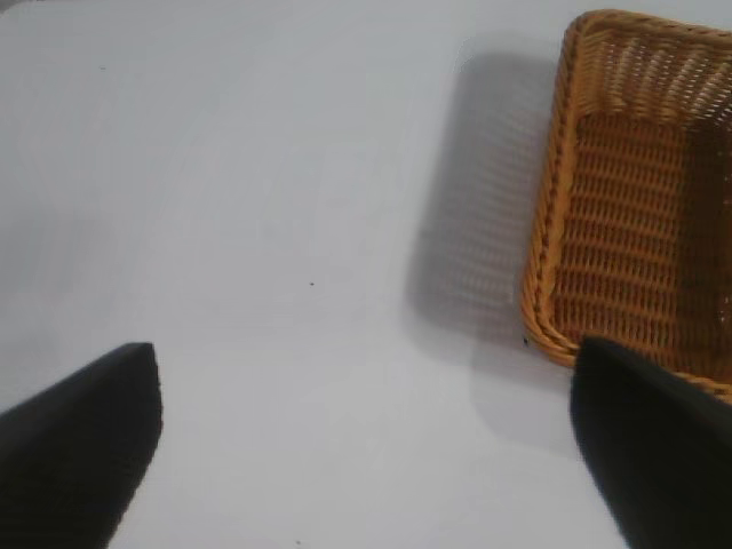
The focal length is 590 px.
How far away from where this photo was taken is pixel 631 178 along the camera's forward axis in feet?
1.576

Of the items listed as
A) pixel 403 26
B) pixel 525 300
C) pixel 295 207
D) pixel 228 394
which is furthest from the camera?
pixel 403 26

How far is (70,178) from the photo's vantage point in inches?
19.00

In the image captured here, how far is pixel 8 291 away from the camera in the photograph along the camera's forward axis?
1.455 feet

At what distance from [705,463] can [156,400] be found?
0.324 ft

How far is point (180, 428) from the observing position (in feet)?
1.327

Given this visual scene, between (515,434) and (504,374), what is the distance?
0.041 metres

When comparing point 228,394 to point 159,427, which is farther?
point 228,394

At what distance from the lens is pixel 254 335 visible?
0.431 meters

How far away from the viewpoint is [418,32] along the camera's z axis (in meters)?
0.552

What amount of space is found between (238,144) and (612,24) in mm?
309

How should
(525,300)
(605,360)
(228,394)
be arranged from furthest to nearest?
(228,394)
(525,300)
(605,360)

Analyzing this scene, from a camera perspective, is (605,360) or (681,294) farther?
(681,294)

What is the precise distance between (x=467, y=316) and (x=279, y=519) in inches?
7.46

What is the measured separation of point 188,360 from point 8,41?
35.3 centimetres

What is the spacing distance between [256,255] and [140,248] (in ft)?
0.296

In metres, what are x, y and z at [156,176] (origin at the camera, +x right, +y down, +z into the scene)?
(-0.177, -0.068, 0.485)

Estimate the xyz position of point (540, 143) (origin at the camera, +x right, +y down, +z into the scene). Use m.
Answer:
(0.143, -0.099, 0.505)

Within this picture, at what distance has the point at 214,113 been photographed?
0.511 m

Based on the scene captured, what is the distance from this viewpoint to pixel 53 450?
8.5cm

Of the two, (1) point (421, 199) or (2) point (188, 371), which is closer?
(2) point (188, 371)

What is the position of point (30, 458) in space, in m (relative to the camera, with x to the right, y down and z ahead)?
(-0.046, 0.027, 0.080)

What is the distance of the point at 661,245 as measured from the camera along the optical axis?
1.504 feet
